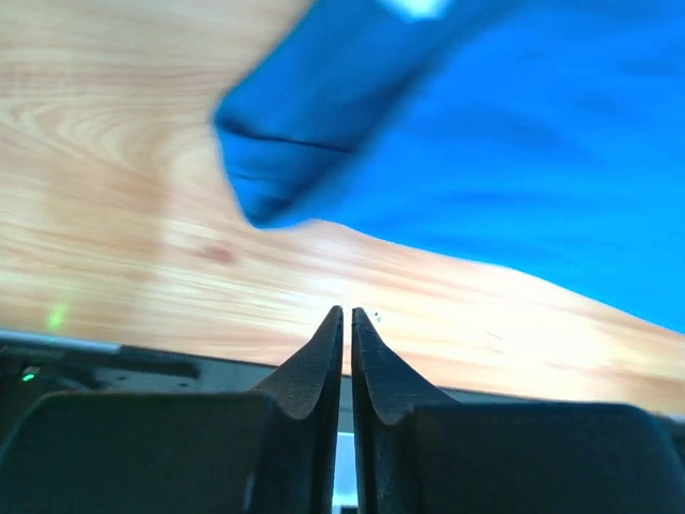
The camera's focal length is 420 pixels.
Looking at the surface at (x=257, y=198) and the surface at (x=383, y=380), what sits nearer the lens is the surface at (x=383, y=380).
Looking at the surface at (x=395, y=145) and the surface at (x=66, y=221), what sits nearer the lens is the surface at (x=395, y=145).
The picture puts the surface at (x=645, y=199) at a depth of 6.3 in.
The surface at (x=257, y=198) lies at a distance from the surface at (x=66, y=221) of about 3.6 in.
distance from the surface at (x=383, y=380) to the surface at (x=395, y=145) is roughly 3.2 in
Along the camera's viewing axis, the surface at (x=157, y=205) is 6.7 in out.
In the real scene, the surface at (x=489, y=191) and the surface at (x=645, y=199) are separated by 2.5 in, point to point.
The camera's distance to the surface at (x=489, y=191) comes out to 6.1 in.
